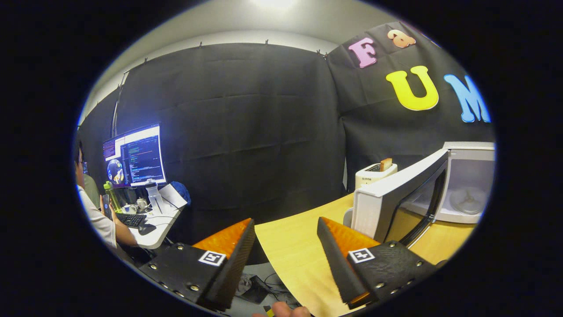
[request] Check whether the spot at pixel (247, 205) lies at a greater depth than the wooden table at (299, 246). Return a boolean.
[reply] true
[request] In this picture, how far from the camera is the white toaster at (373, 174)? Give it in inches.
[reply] 16.8 in
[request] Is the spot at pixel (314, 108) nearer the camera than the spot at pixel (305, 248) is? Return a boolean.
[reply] false
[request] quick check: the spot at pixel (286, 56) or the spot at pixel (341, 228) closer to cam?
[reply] the spot at pixel (341, 228)
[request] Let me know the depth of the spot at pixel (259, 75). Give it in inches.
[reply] 29.7 in
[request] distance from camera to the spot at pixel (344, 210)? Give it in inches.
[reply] 19.6 in
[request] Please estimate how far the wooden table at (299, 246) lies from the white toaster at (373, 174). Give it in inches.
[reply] 13.9 in
